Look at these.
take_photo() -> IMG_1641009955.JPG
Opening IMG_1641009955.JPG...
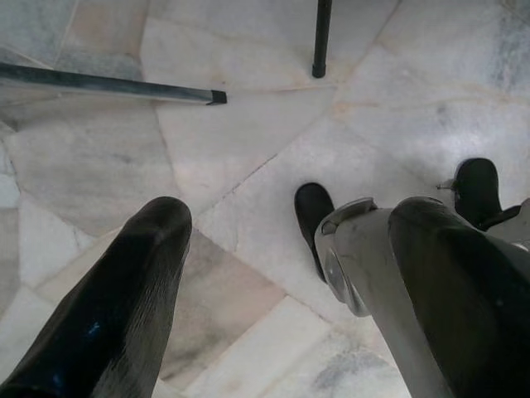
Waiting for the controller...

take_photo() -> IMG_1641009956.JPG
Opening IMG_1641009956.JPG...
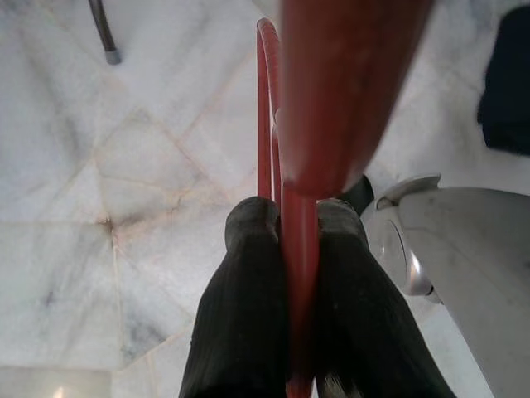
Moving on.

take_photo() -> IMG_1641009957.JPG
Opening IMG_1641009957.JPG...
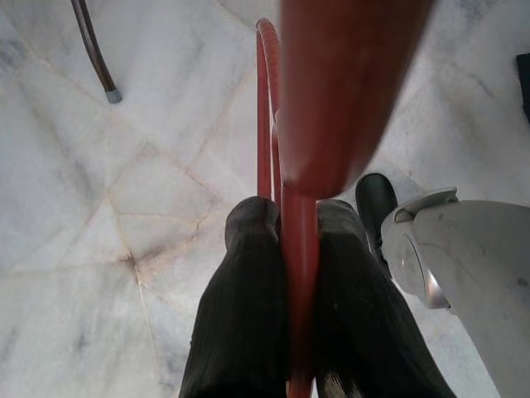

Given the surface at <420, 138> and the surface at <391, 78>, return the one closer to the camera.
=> the surface at <391, 78>
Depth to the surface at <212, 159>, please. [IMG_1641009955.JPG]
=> Somewhere near 586 millimetres.
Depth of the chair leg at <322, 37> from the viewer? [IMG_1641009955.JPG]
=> I'd estimate 535 millimetres.
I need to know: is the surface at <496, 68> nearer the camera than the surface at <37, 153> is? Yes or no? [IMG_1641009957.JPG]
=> yes
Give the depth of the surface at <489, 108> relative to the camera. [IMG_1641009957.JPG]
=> I'd say 573 millimetres.
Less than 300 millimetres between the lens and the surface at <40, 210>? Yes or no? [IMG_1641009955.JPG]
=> no
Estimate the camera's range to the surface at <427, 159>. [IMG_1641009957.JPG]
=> 589 millimetres.
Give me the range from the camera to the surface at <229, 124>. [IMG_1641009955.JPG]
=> I'd estimate 579 millimetres.
